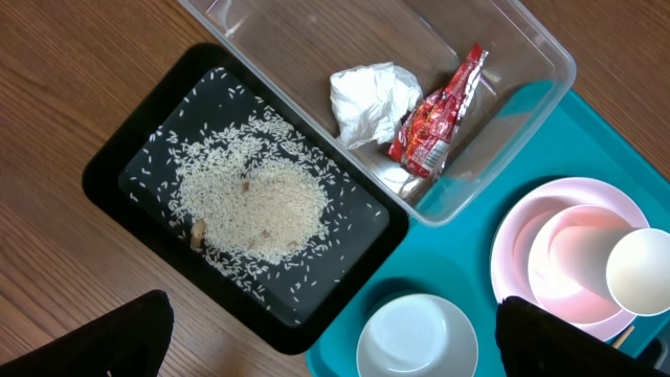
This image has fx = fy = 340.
(1) In this wrist-cam shot, is the white tissue on the left or the right side of the fingers? Return JSON.
Solution: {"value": "right"}
(2) In order to align with the red wrapper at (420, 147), should the arm translate left or right? Return JSON.
Solution: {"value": "right"}
(3) distance gripper fingertips→the black tray at (119, 161), in millimetres? Return JSON.
Solution: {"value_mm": 333}
(4) How much more must the gripper move forward for its fingers to be level with the white tissue, in millimetres? Return JSON.
Solution: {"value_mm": 247}
